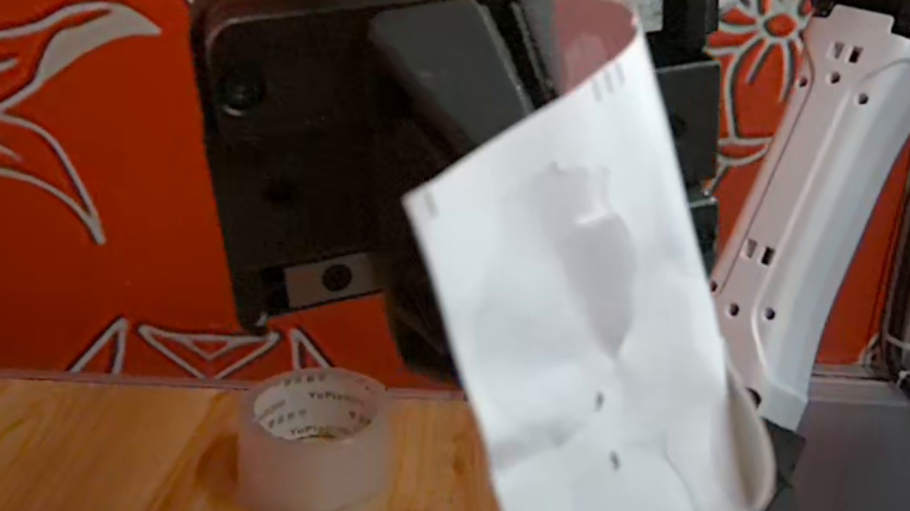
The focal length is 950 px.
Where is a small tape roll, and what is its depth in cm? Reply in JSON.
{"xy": [317, 415], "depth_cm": 60.5}
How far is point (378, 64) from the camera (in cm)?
16.4
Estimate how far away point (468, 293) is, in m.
0.084
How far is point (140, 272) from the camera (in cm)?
76.1
